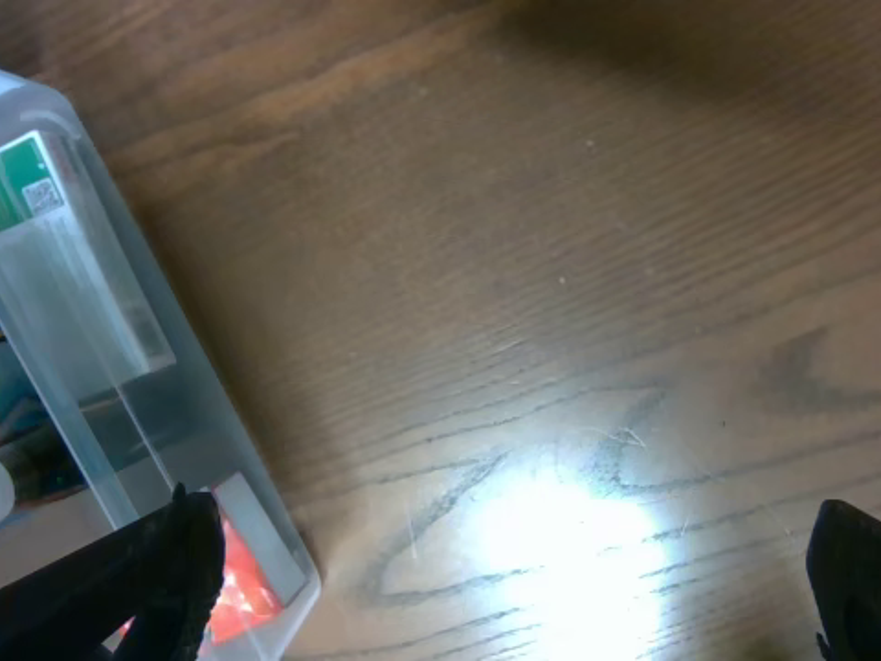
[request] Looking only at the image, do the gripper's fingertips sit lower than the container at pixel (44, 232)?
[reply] yes
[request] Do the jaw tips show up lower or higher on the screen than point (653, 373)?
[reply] lower
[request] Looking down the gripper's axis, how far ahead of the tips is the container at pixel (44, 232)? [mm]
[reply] 189mm
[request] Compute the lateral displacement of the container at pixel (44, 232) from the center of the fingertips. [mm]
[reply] left 215mm
